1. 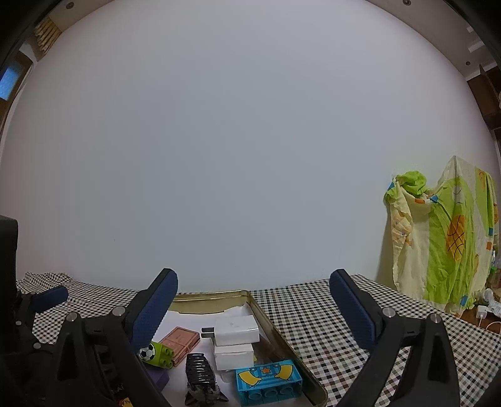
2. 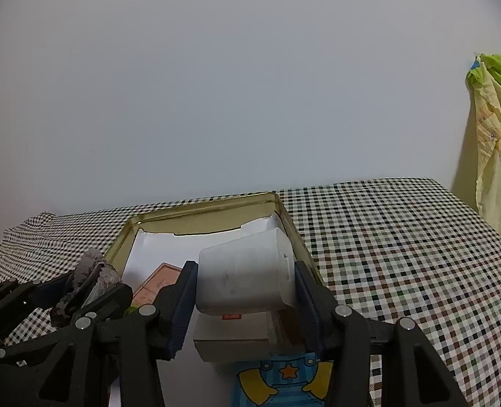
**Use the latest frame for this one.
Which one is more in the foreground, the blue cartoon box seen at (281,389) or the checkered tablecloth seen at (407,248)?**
blue cartoon box

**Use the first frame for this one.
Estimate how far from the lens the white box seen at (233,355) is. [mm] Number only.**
132

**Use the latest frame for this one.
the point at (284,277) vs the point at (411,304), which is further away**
point at (411,304)

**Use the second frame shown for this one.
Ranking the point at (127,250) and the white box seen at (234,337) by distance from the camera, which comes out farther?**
point at (127,250)

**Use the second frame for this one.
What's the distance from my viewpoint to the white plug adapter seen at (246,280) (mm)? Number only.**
96

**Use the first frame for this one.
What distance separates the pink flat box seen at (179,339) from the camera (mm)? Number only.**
192

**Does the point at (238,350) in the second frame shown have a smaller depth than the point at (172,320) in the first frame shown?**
yep

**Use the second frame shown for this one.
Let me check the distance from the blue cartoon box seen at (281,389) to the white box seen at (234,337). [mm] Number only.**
35

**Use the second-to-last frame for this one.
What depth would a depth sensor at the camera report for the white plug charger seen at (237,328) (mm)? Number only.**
150

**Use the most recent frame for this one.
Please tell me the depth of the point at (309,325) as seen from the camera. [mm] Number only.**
80

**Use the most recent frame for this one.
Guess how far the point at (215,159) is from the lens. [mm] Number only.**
347

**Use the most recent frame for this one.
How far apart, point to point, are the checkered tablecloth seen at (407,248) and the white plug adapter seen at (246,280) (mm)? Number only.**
189

